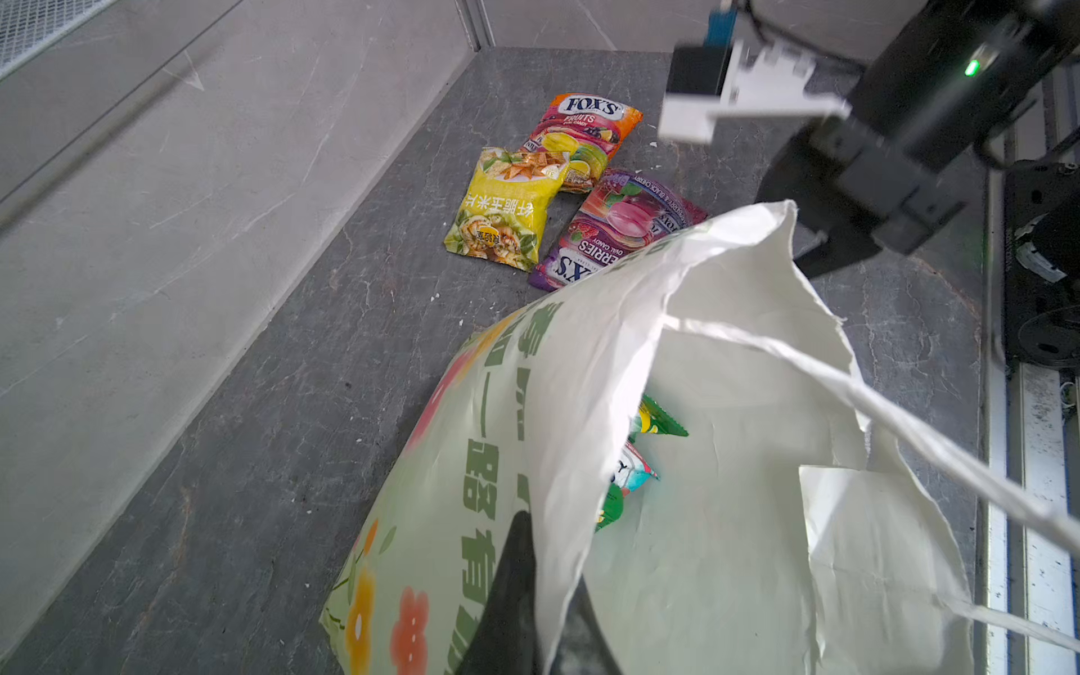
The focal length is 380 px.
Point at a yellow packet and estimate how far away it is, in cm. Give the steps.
Location: (496, 230)
Edge pixels: (488, 259), (523, 152)
Apparent span = sqrt((523 - 488)^2 + (259 - 152)^2) = 113 px
Actual span: about 13.2 cm
Depth = focal length * actual span / apparent span = 380 * 13.2 / 113 = 44.4 cm
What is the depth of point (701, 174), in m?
0.448
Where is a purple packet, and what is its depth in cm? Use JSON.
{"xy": [631, 212], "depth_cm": 39.1}
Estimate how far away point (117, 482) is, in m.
0.423
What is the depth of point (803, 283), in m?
0.136
